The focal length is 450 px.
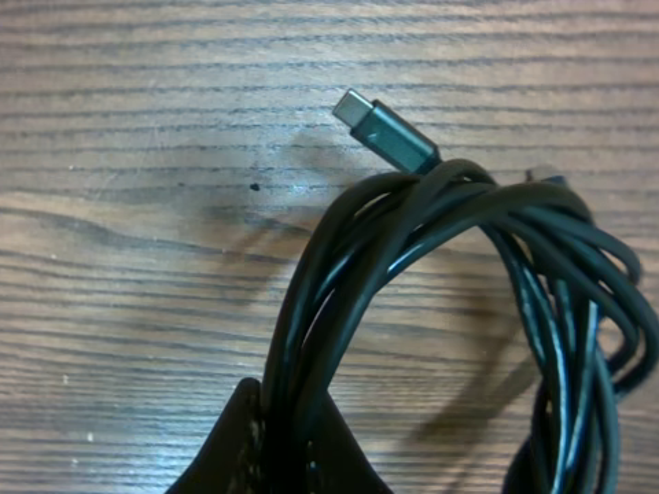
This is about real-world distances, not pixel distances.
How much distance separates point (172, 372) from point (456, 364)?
108 millimetres

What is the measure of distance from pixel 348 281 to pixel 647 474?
0.193 m

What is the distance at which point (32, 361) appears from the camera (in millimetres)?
146

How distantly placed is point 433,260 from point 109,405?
13.0 centimetres

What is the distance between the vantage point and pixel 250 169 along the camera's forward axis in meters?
0.157

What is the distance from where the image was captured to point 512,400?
18.4 centimetres

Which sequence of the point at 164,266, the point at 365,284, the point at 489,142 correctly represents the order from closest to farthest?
the point at 365,284 < the point at 164,266 < the point at 489,142

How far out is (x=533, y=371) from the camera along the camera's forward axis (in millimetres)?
185

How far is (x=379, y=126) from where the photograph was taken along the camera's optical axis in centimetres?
16.5

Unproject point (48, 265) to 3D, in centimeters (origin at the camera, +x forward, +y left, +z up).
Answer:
(14.6, 9.7, -0.6)

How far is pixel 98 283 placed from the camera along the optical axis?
0.149 meters

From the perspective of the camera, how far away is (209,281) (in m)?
0.157

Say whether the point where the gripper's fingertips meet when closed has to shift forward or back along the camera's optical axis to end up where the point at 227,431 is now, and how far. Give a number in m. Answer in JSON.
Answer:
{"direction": "back", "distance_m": 0.026}

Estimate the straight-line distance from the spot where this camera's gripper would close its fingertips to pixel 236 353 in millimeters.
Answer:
70

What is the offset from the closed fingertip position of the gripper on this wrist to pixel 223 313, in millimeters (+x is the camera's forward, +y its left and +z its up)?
(64, 29, 10)

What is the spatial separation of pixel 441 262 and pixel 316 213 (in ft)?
0.169

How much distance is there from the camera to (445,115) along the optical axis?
0.170 meters

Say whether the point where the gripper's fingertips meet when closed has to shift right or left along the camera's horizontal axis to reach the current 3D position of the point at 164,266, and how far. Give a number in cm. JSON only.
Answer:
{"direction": "left", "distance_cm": 4.9}

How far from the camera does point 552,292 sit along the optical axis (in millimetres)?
143

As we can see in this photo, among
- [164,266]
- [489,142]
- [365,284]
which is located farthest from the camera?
[489,142]

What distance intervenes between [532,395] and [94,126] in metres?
0.194

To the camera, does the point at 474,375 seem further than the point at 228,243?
Yes

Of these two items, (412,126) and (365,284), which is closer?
(365,284)

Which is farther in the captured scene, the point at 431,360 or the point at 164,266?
the point at 431,360

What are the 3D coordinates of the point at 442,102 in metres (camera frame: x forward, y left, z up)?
(0.169, -0.041, 0.054)

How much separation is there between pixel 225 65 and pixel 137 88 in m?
0.031

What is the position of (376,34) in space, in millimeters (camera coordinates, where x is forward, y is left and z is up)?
(163, -17, 77)
